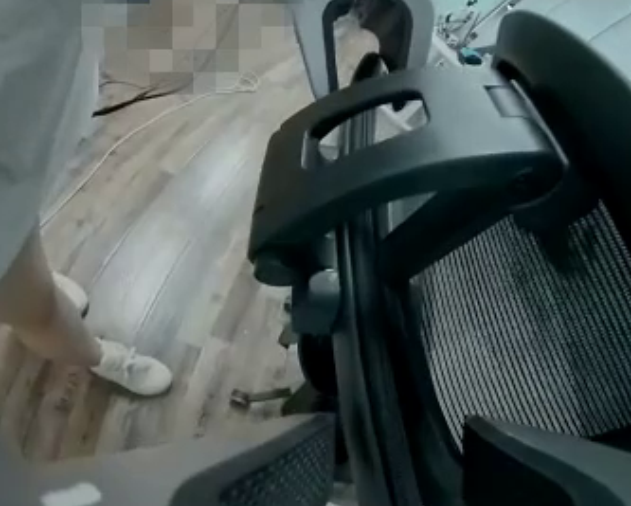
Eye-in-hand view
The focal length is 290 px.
the surface at (249, 294) vs the surface at (470, 19) nearer: surface at (249, 294)
the surface at (252, 90) depth from viewpoint (meters): 1.80
distance between the surface at (249, 294) and the surface at (470, 19) (meters): 2.95
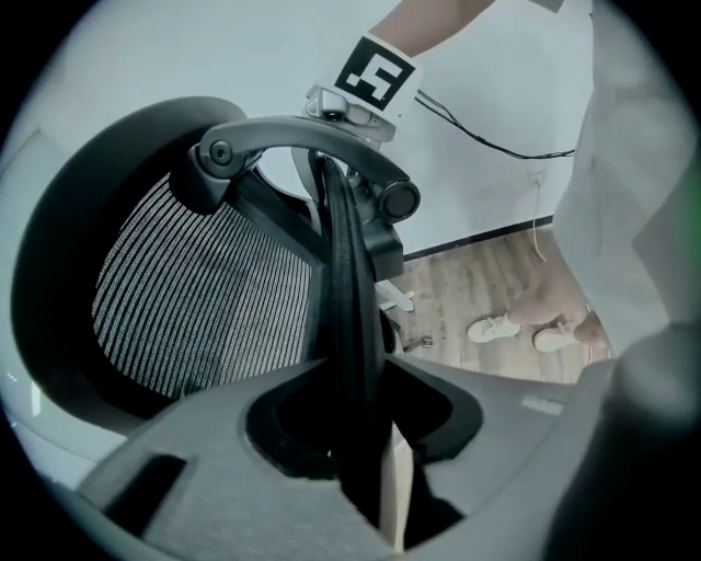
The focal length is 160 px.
the surface at (472, 226) vs the surface at (443, 265) nearer: surface at (472, 226)
the surface at (497, 279) depth from viewpoint (meters): 0.77
distance between the surface at (392, 315) and the surface at (455, 341) (meters): 0.44
